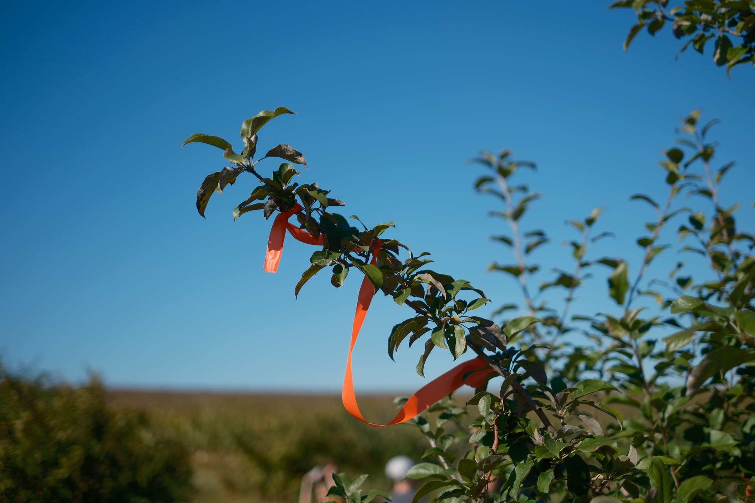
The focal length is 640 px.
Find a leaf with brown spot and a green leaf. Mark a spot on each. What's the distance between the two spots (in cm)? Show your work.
Leaf with brown spot: at (207, 191), depth ≈ 73.4 cm
Green leaf: at (260, 121), depth ≈ 74.5 cm
Offset across the image ≈ 10.3 cm
Depth offset = 74.5 − 73.4 = 1.1 cm
Straight-line distance = √(offset across the image² + depth offset²) = √(10.3² + 1.1²) = 10.4 cm
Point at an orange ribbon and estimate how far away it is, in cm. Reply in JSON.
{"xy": [362, 310], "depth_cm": 78.4}
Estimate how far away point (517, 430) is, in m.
0.77
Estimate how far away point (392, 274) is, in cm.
78.4
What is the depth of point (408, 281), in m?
0.79
